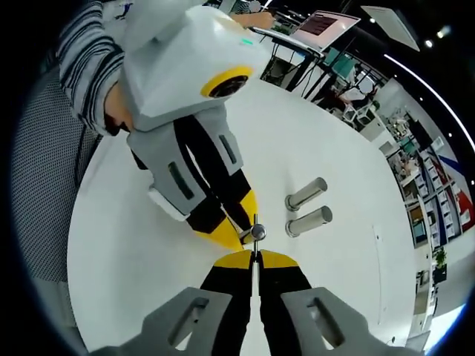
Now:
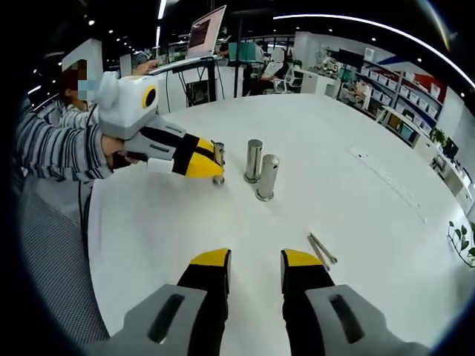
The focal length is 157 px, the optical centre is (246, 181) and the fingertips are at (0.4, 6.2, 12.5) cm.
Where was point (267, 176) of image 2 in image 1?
[310, 222]
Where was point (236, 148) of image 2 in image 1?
[292, 161]
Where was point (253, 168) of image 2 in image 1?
[301, 200]
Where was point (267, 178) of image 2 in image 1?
[308, 223]
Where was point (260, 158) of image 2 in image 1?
[315, 198]
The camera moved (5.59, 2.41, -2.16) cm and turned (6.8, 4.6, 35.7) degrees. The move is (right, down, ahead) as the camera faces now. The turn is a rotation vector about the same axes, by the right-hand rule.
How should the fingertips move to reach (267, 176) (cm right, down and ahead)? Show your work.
In image 1: (310, 222)
Lens distortion: too large to triangulate
Depth by eye ~ 18.9 cm
Right of the camera = (x - centre x) * depth / focal length = (267 - 246) * 18.9 / 157 = 2.5 cm
Down from the camera = (y - centre y) * depth / focal length = (176 - 181) * 18.9 / 157 = -0.6 cm
From the fingertips = (right, down, depth) - fingertips = (2.5, -0.6, 18.9) - (0.4, 6.2, 12.5) = (2.1, -6.8, 6.4) cm
Would the fingertips close on that exact spot? no
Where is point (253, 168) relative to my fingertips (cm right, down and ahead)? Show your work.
In image 1: (301, 200)
Lens distortion: small
With the camera's turn undone = (301, 200) rotated by (-6.8, -4.6, -35.7) degrees = (295, 186)
Disparity in x = 295 - 253 = 42 px
Pixels from centre = 295 - 246 = 49 px
Depth = (focal length * move right - pixels from centre * move ahead) / disparity = (157 * 5.59 - 49 * (-2.16)) / 42 = (877.63 - (-105.84)) / 42 = 983.47 / 42 = 23.4 cm
Right of the camera = (x - centre x) * depth / focal length = (253 - 246) * 23.4 / 157 = 1.0 cm
Down from the camera = (y - centre y) * depth / focal length = (168 - 181) * 23.4 / 157 = -1.9 cm
From the fingertips = (right, down, depth) - fingertips = (1.0, -1.9, 23.4) - (0.4, 6.2, 12.5) = (0.6, -8.1, 10.9) cm
Would the fingertips close on that exact spot? no
